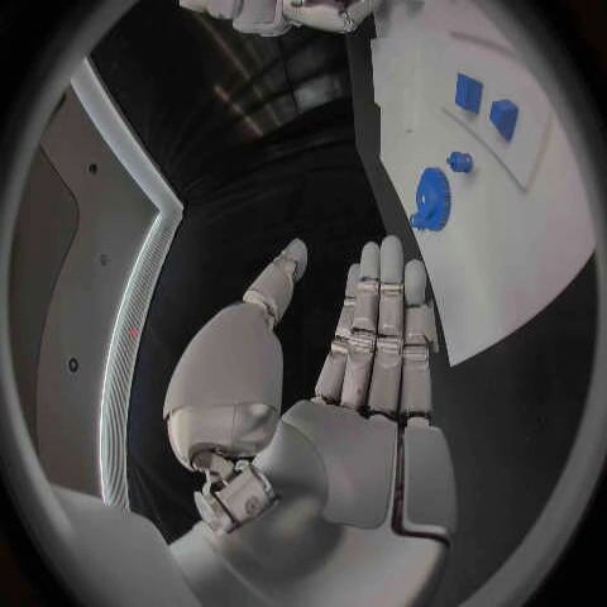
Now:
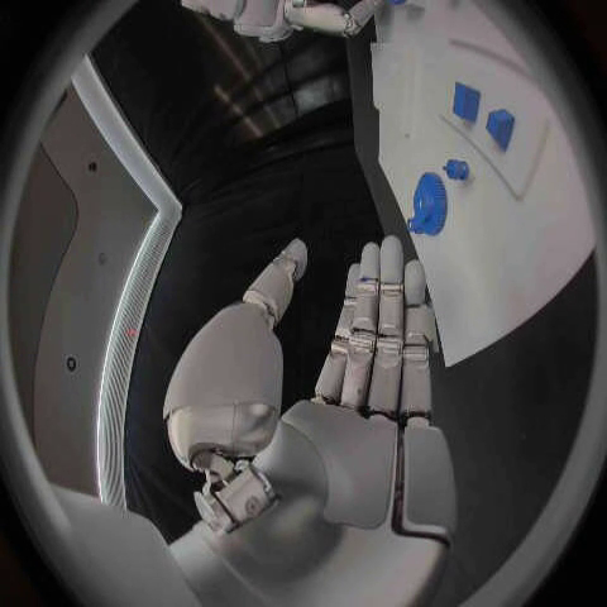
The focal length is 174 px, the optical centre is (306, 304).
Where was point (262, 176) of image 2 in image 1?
[263, 175]
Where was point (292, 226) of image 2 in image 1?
[293, 226]
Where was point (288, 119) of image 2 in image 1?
[289, 118]
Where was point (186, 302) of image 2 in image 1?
[187, 302]
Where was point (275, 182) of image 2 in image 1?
[275, 182]
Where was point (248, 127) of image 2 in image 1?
[249, 126]
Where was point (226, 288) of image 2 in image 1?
[227, 289]
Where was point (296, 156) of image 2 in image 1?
[297, 155]
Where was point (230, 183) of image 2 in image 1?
[231, 183]
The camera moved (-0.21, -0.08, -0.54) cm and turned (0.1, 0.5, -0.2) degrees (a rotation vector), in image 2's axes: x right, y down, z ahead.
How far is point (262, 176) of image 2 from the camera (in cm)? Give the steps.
In image 1: (263, 175)
Lens distortion: too large to triangulate
Depth ~ 115.1 cm
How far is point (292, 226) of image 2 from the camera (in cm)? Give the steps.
In image 1: (293, 226)
Lens distortion: too large to triangulate
Depth ~ 91.2 cm
